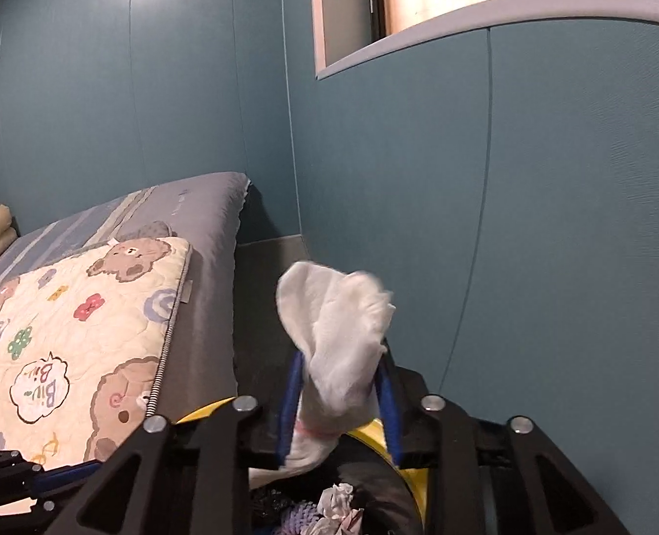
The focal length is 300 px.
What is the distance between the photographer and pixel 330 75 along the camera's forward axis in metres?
0.609

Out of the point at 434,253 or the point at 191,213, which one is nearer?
the point at 434,253

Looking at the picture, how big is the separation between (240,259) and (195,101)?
910mm

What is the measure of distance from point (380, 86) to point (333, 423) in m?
0.410

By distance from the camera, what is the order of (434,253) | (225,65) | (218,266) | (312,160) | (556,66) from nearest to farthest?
1. (556,66)
2. (434,253)
3. (218,266)
4. (312,160)
5. (225,65)

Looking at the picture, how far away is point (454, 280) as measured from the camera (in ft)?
0.935

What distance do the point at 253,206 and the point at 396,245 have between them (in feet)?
4.546

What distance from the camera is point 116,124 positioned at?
121.3 cm

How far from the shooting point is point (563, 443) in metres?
0.140

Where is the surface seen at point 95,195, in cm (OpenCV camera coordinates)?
(-141.5, -43.1, 136.4)

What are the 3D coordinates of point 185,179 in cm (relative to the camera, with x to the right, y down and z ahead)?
(-77.5, -46.9, 143.1)

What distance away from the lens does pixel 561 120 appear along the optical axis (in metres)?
0.121

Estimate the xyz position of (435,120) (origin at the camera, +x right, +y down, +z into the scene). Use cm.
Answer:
(10.4, -14.6, 26.0)

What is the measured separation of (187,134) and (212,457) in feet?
5.511

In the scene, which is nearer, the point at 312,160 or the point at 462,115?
the point at 462,115

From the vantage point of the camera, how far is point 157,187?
139.0 cm

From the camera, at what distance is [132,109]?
120.3cm

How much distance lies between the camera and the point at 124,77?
109.2cm

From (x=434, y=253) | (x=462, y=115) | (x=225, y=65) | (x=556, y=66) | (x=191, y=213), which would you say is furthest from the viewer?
(x=225, y=65)

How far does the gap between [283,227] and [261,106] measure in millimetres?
721

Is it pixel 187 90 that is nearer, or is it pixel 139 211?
pixel 139 211

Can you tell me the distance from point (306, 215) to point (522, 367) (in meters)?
1.309

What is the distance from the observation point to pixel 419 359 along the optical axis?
0.402 meters
